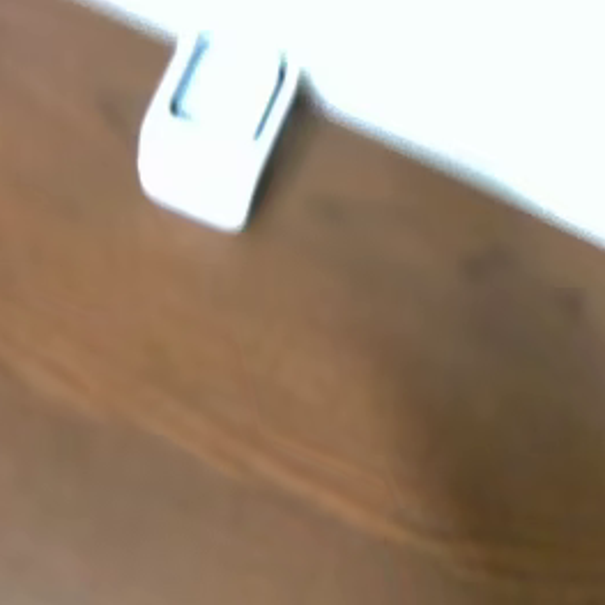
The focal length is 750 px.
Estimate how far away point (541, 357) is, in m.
0.631
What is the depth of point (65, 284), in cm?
54.3
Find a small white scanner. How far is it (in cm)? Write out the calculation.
Position in the image: (228, 86)
Opposite edges: (152, 102), (272, 149)
Span in pixels = √((272 - 152)² + (149 - 102)²) = 129 px
Real span ≈ 9.3 cm
Distance from the camera = focal length · real span / span in pixels = 750 · 9.3 / 129 = 54.1 cm
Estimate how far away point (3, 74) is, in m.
0.597
